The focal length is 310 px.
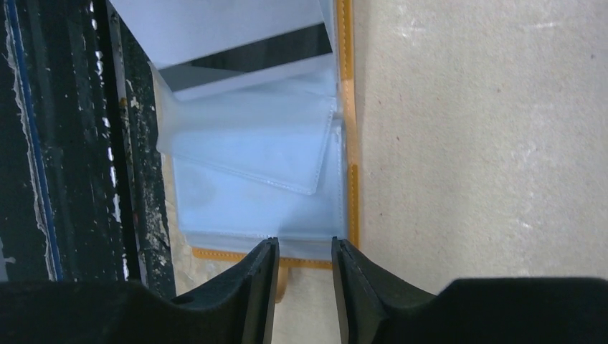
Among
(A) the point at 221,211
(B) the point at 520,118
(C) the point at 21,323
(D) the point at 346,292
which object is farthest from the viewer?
(A) the point at 221,211

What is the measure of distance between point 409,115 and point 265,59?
0.07 metres

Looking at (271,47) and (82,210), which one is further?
(82,210)

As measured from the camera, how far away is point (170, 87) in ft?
0.50

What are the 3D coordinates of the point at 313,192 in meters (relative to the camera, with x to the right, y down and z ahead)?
(0.002, 0.008, 0.153)

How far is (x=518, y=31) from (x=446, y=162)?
6.3cm

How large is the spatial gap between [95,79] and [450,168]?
214 mm

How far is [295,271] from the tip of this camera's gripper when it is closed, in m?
0.05

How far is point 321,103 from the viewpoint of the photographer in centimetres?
14.3

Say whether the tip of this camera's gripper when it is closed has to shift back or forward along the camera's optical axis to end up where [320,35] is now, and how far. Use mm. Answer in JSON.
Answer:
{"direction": "back", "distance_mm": 27}

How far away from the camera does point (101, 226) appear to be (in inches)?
8.37

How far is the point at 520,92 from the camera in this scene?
0.447 feet

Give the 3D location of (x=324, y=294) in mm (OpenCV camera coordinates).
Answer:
(9, 69, 181)

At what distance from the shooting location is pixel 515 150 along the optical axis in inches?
5.56

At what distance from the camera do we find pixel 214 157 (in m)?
0.16

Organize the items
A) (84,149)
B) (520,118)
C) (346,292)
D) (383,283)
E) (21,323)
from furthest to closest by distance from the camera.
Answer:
(84,149), (520,118), (346,292), (383,283), (21,323)

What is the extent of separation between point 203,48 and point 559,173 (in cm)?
16.6

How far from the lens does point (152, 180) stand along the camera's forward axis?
200 mm

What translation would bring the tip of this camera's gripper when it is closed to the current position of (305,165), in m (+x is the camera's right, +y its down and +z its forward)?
(0.000, -0.031, 0.002)

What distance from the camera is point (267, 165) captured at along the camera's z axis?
15.4cm

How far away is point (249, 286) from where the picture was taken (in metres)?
0.09

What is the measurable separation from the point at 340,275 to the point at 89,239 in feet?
0.62

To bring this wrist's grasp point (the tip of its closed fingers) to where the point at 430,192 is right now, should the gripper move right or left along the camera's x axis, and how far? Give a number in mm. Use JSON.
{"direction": "right", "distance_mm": 62}

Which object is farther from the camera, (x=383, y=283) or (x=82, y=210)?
(x=82, y=210)

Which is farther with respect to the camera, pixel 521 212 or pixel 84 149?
pixel 84 149

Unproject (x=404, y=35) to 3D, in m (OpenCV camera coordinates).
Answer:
(0.044, -0.066, 0.144)

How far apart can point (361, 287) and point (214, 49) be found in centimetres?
11.0
